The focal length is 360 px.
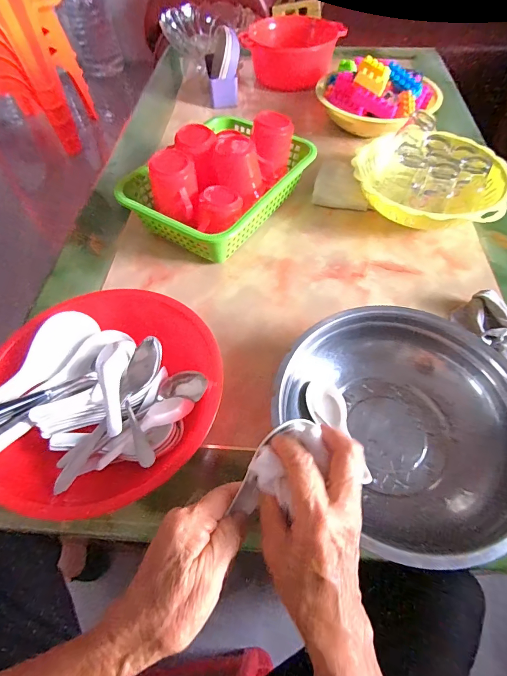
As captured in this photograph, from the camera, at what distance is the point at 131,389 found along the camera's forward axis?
0.39 m

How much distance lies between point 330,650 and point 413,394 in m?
0.28

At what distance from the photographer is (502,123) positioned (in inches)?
43.92

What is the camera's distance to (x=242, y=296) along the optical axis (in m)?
0.54

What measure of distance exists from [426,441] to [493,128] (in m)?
1.20

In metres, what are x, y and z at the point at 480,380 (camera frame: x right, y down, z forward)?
(0.249, 0.047, 0.398)

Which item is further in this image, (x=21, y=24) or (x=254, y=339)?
(x=21, y=24)

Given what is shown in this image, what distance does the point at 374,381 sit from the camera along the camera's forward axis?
0.45 metres

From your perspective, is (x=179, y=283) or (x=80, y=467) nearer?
(x=80, y=467)

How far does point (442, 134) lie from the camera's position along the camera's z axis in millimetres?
604

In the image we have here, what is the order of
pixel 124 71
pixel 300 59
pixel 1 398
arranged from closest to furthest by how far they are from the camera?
pixel 1 398 < pixel 300 59 < pixel 124 71

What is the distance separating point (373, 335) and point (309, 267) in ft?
0.57

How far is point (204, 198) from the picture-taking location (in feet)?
1.74

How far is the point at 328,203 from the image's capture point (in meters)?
0.65

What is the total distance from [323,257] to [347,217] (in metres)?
0.12

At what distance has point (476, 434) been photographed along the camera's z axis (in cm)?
38.9

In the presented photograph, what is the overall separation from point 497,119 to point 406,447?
122.2 centimetres

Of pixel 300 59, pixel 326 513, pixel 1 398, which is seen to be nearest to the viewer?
pixel 326 513

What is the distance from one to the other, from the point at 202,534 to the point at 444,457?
0.29 m

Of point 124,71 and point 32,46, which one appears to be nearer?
point 32,46

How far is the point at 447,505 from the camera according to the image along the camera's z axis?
35.2 cm

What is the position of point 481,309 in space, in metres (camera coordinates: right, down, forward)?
(0.309, -0.039, 0.490)

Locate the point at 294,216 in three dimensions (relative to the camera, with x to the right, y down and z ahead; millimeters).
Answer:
(71, -212, 629)
